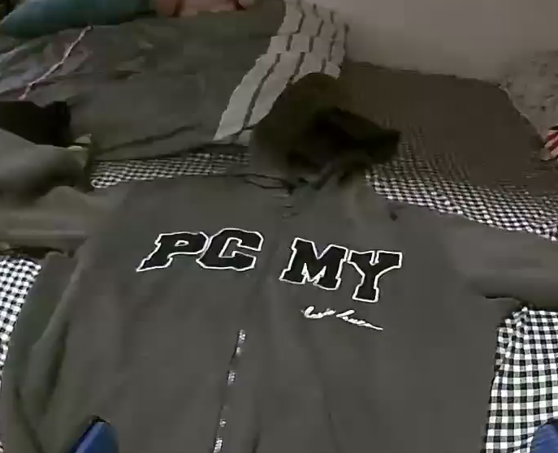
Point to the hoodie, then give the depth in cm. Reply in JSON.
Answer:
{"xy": [262, 381], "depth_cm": 50.0}

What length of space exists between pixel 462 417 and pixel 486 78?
1319mm

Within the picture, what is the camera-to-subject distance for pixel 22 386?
489 mm

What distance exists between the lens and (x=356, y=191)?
2.505 ft

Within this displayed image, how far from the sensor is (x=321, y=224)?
2.297 feet

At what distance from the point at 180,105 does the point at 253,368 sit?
60.6 centimetres

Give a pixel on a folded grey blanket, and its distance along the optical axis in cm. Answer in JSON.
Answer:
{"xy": [165, 72], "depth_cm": 104.6}

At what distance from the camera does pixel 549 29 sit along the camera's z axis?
133.8cm

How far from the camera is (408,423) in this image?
462 mm

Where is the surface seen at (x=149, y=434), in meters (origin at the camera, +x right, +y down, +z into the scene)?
(-0.138, 0.211, 0.475)

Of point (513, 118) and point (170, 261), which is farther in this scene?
point (513, 118)

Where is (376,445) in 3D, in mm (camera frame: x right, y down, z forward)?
(95, 215, 454)

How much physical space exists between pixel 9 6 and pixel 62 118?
971mm

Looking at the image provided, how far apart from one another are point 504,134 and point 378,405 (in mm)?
841

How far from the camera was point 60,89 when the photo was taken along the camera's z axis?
3.213 feet

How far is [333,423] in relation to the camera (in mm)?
469

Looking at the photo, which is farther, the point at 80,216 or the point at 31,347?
the point at 80,216

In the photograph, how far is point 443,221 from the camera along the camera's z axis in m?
0.697
